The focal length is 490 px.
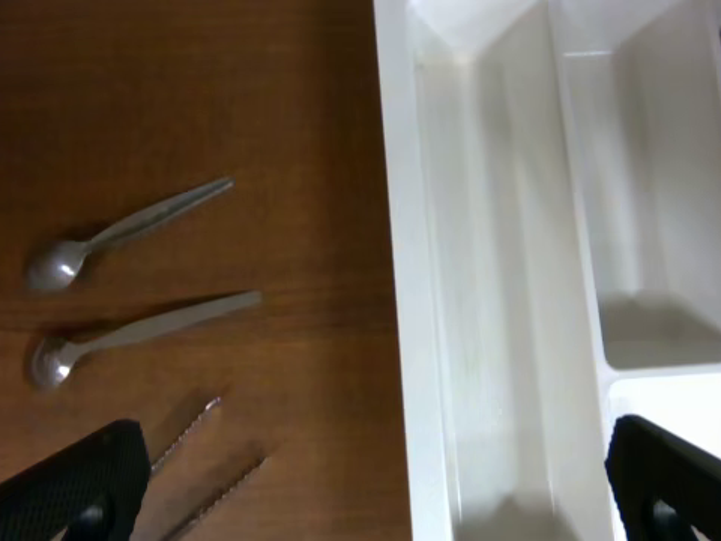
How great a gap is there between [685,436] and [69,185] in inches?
14.96

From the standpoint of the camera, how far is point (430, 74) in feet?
0.966

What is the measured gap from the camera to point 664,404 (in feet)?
0.812

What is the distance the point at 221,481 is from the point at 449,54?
0.911 feet

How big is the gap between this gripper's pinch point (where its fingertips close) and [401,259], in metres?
0.144

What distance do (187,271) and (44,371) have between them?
96mm

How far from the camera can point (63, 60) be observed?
307 millimetres

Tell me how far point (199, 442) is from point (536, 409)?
18.8 cm

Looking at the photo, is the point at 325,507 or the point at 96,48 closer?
the point at 325,507

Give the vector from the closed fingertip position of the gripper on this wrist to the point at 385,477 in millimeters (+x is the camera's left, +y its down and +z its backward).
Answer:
(-10, 79, -170)

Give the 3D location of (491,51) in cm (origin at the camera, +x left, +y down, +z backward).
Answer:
(-7.9, -13.1, -28.9)

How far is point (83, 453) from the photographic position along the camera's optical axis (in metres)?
0.079

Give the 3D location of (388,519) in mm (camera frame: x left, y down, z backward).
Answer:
(-15, 134, -262)

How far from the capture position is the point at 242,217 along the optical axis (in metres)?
0.289

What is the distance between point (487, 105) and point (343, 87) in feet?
0.290

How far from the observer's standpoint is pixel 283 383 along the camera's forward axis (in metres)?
0.274

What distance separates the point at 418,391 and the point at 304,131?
0.168 m

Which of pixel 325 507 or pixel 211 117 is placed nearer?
pixel 325 507

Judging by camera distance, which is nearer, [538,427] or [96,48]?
[538,427]

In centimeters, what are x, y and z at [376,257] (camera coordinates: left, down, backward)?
(-0.9, -0.7, -28.3)

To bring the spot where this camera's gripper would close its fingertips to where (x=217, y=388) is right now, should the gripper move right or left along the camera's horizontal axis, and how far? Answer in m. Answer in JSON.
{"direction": "left", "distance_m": 0.083}

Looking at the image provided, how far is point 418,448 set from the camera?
0.219m

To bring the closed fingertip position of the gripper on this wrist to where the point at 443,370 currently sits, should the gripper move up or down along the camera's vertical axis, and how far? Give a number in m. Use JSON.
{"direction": "down", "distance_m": 0.022}

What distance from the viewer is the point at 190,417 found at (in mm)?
273

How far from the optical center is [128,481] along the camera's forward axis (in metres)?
0.091
